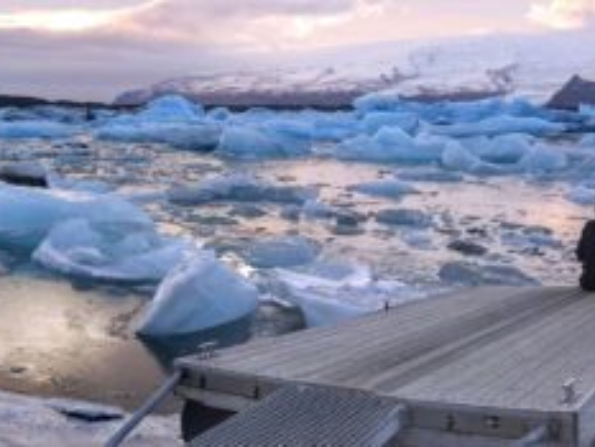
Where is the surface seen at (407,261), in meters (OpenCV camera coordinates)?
(0.91, 0.32, 11.24)

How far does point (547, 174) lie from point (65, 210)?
40.2ft

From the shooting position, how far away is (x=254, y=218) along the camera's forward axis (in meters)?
15.7

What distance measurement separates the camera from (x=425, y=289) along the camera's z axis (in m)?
9.55

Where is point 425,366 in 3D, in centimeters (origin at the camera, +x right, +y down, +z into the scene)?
(54, 61, 573)

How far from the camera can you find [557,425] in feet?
15.7

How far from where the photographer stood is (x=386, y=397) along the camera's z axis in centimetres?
514

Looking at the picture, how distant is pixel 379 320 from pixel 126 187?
584 inches

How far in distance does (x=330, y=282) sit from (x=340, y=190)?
10.7m

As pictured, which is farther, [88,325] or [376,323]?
[88,325]

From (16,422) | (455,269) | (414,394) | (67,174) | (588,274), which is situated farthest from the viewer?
(67,174)

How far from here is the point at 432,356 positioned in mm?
5937

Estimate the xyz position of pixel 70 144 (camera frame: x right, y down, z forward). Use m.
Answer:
(-5.98, -2.14, 38.32)

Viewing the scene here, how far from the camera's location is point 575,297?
24.8ft

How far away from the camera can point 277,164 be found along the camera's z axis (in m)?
28.2

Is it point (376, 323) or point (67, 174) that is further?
point (67, 174)

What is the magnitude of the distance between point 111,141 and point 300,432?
3548 centimetres

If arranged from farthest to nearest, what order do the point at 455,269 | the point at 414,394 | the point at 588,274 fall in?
the point at 455,269, the point at 588,274, the point at 414,394

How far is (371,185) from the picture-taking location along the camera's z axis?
1911cm

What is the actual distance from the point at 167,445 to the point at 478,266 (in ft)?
16.6

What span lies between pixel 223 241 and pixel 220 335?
4884 millimetres

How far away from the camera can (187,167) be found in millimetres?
26979

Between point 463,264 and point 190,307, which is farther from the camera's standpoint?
point 463,264
